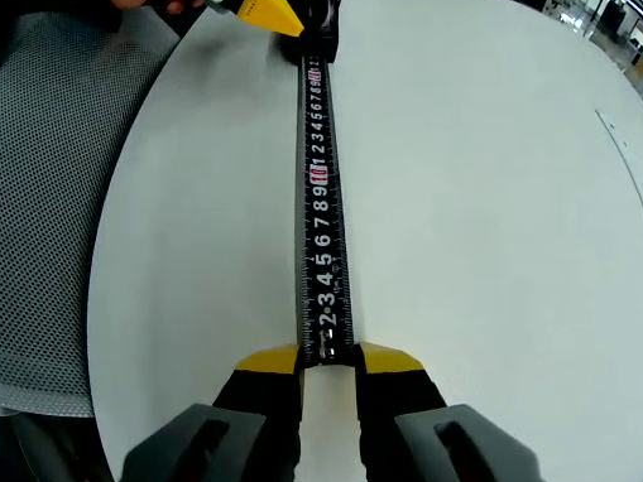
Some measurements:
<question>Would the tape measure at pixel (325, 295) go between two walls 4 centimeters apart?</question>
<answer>yes</answer>
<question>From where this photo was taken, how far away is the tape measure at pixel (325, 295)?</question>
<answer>Looks like 12.4 centimeters.</answer>
